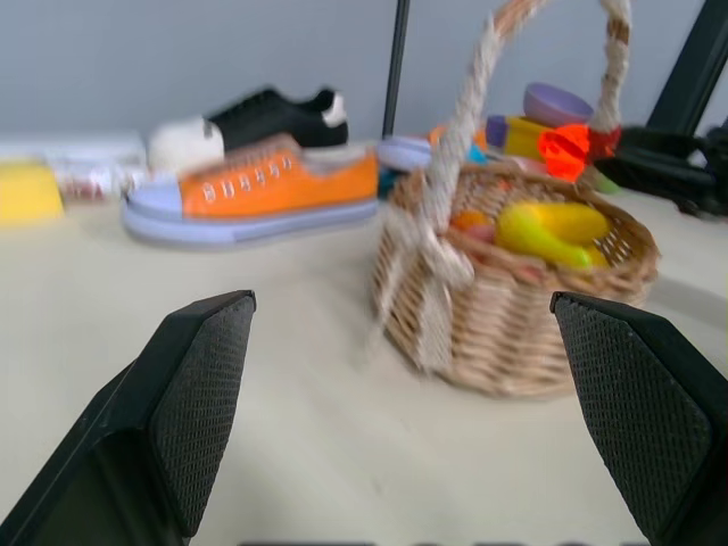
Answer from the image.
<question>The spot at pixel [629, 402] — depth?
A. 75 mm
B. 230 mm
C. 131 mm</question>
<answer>A</answer>
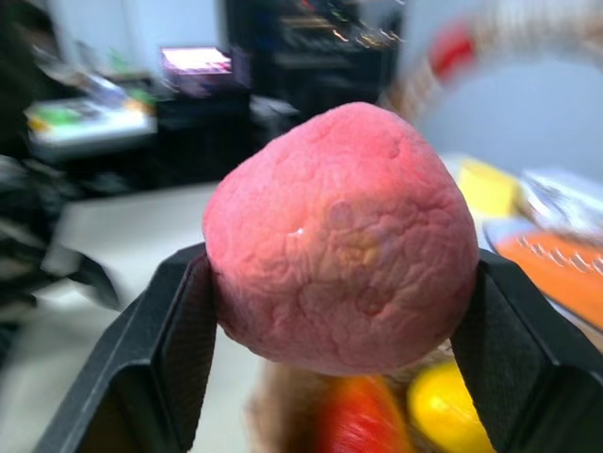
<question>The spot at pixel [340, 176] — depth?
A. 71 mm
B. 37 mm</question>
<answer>A</answer>
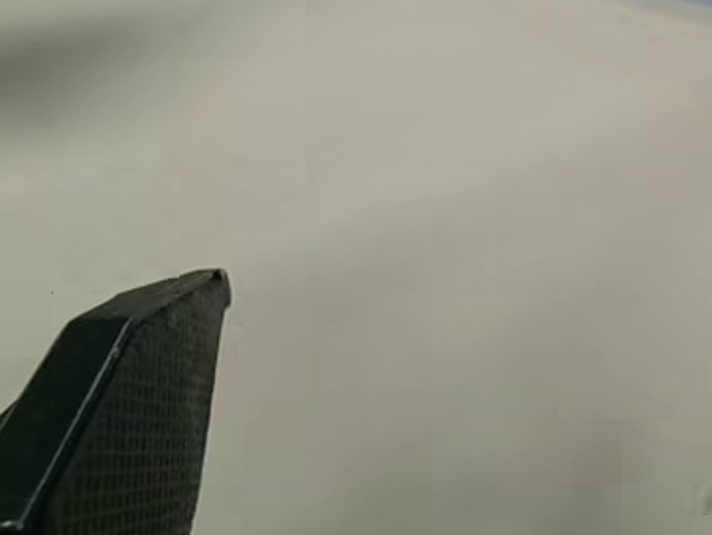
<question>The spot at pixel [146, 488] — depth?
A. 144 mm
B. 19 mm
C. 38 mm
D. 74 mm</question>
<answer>D</answer>
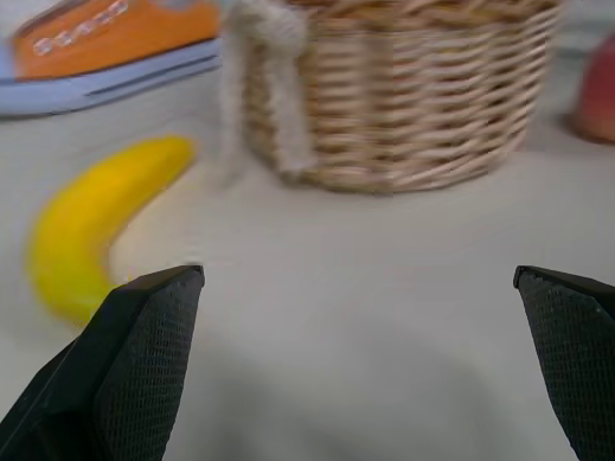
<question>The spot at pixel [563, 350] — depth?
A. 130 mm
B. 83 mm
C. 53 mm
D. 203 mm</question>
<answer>B</answer>
